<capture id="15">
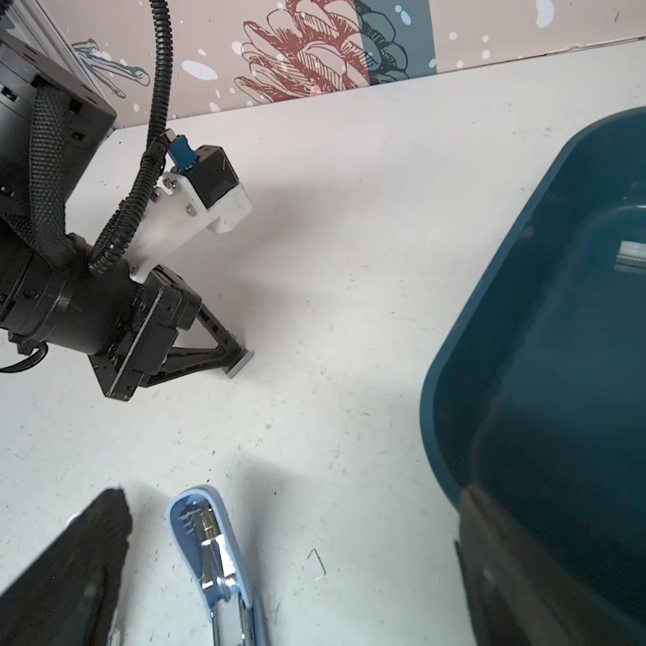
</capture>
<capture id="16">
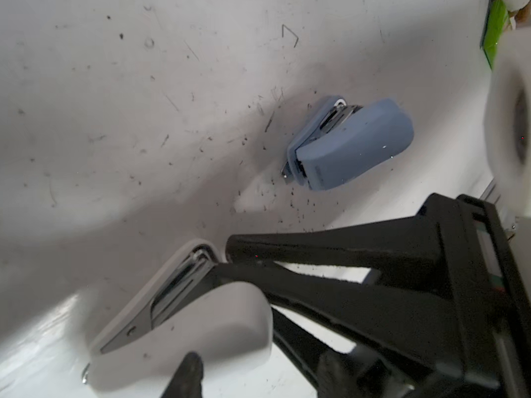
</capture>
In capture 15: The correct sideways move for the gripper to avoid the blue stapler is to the right.
